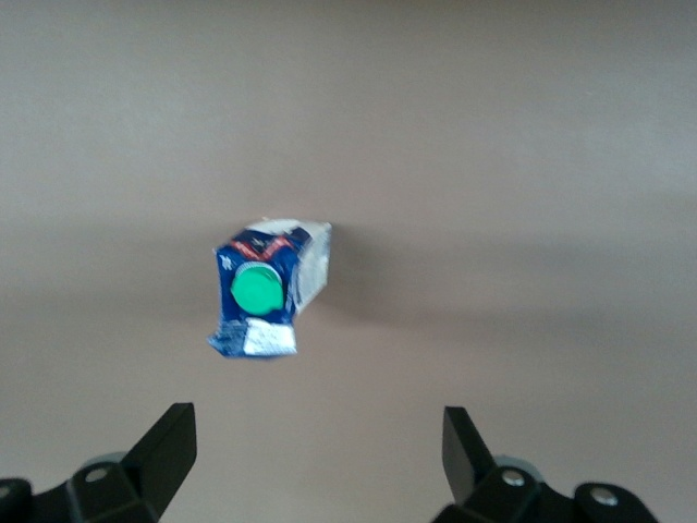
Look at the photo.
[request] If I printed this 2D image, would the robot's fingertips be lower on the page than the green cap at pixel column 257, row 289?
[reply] yes
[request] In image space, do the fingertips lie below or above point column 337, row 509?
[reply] above
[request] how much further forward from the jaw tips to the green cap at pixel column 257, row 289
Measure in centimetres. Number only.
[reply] 11.7
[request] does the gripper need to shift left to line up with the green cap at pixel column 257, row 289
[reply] yes
